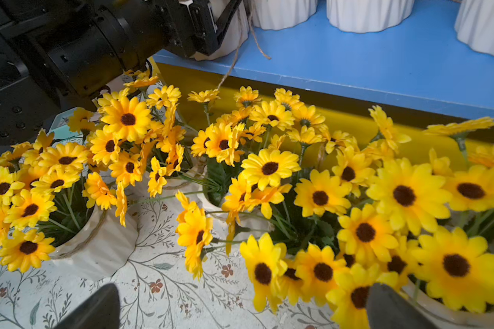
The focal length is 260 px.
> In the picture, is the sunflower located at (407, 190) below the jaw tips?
no
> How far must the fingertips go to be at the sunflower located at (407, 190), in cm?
about 10.5 cm
